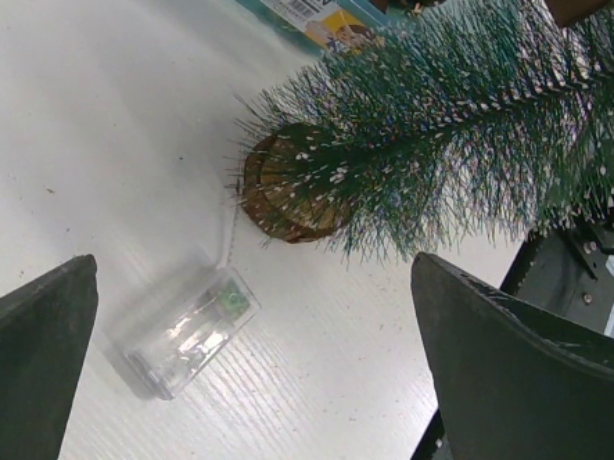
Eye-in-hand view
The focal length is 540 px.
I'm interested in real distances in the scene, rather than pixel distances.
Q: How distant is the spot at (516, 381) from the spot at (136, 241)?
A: 24.3 cm
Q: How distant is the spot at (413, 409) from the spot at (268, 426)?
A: 12.5 cm
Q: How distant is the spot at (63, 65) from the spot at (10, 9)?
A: 4.1 cm
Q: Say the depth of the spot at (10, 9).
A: 28.3 cm
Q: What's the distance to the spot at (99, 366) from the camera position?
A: 27.3 cm
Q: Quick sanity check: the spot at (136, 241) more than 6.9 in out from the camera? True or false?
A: True
